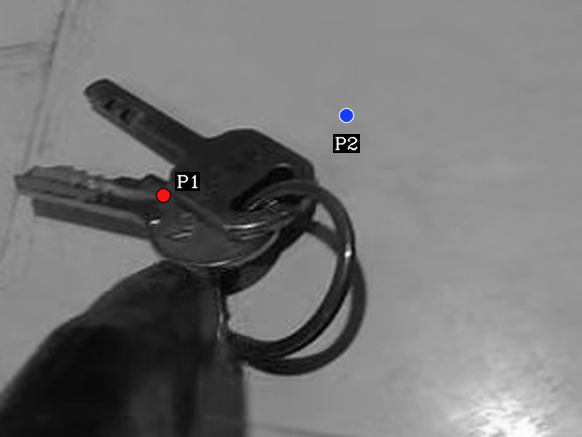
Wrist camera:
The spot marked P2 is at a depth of 5.0 inches.
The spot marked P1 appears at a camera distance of 4.8 inches.
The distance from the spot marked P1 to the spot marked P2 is 1.3 inches.
